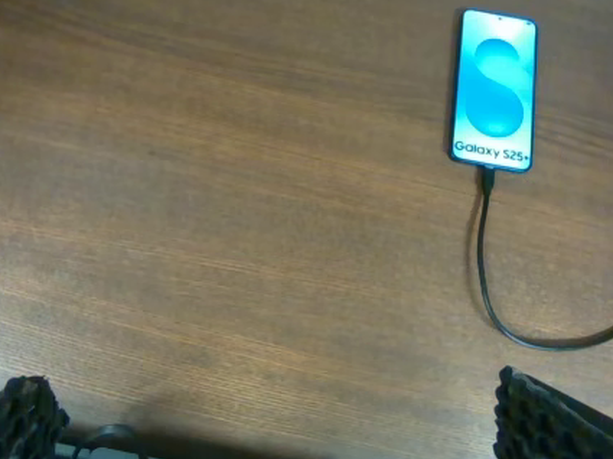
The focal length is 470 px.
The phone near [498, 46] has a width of 74 millimeters.
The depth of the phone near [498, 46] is 439 millimeters.
